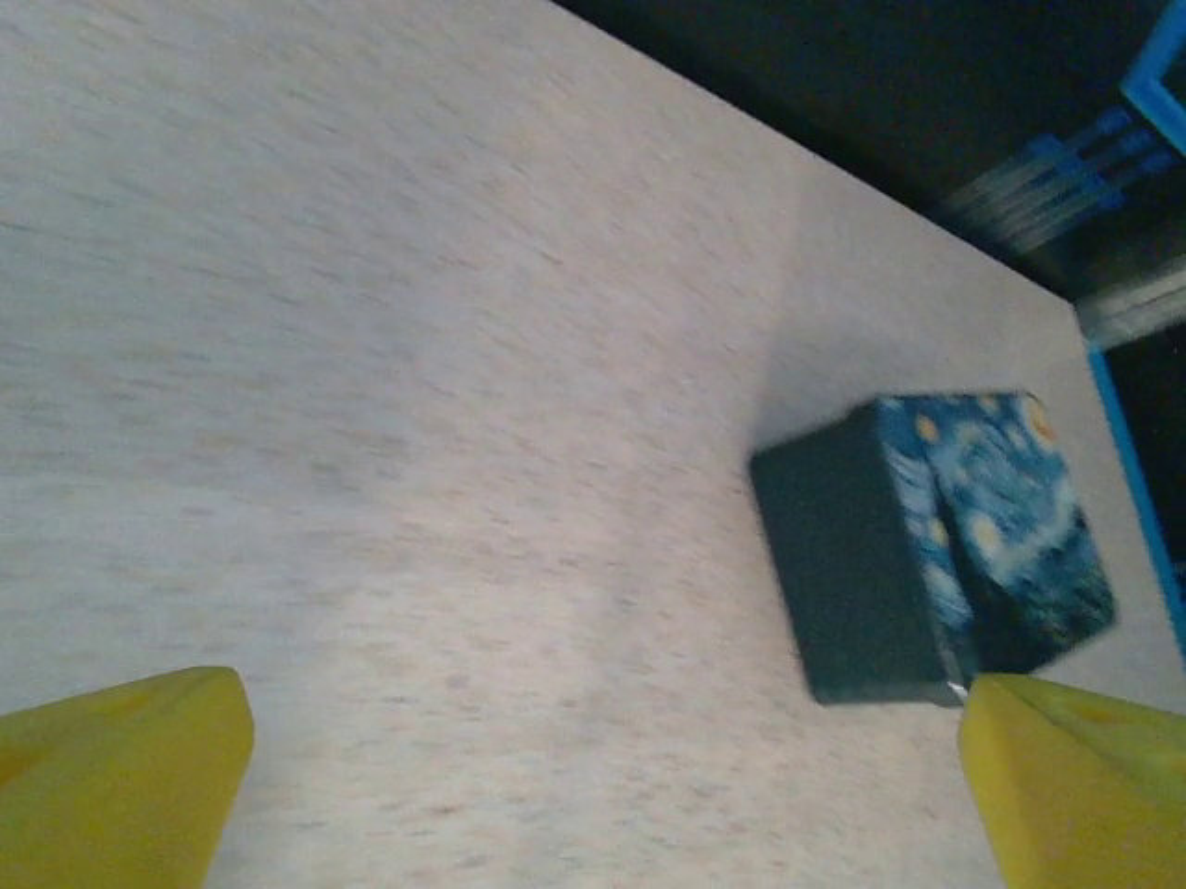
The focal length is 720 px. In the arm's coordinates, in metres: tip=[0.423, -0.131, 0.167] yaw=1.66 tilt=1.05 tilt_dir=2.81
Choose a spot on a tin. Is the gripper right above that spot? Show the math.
Tin: at (936, 556)
Where the gripper would land: (294, 744)
Offset right in the image ≈ 0.216 m
Offset up in the image ≈ 0.076 m
Image right, in the arm's axes = (cos(yaw), sin(yaw)) = (cos(1.66), sin(1.66)) = (-0.089, 0.996)
Image up, in the arm's axes = (-sin(yaw), cos(yaw)) = (-0.996, -0.089)
Move = offset right × image right + offset up × image up = 0.216 × (-0.089, 0.996) + 0.076 × (-0.996, -0.089) = (-0.095, 0.208) m
Target = tip + move = (0.423, -0.131) + (-0.095, 0.208) = (0.328, 0.077) m
Length of the move = √((-0.095)² + 0.208²) = 0.229 m
Lined up (within 0.02 m)? 0.229 ≥ 0.02, so no
